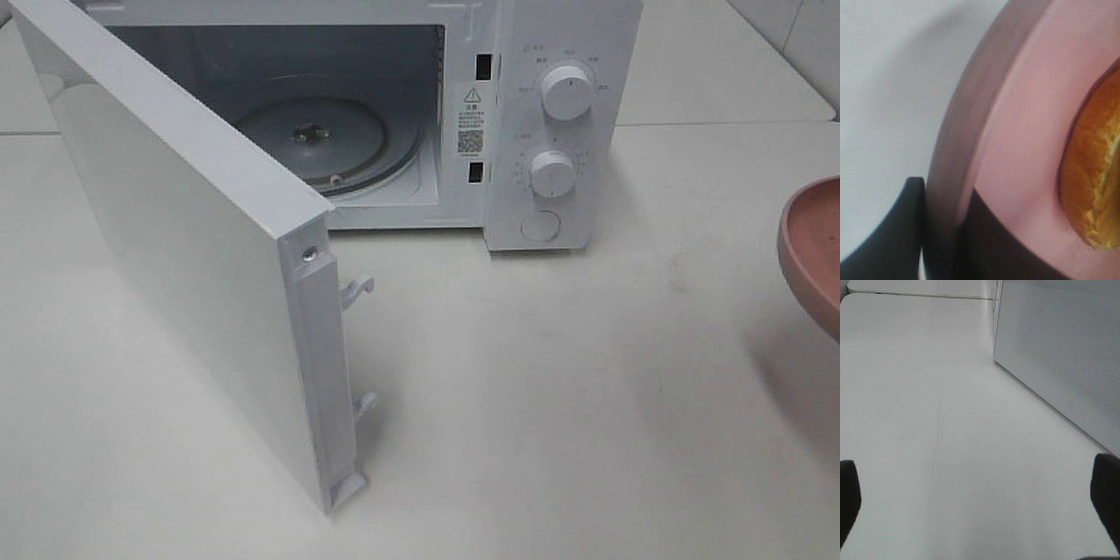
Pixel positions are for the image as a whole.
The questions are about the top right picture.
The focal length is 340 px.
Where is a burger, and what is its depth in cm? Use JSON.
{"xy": [1105, 167], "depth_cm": 14.4}
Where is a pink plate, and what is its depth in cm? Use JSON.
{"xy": [1023, 119], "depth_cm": 13.3}
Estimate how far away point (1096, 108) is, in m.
0.153
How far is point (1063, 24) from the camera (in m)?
0.127
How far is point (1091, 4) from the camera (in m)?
0.131
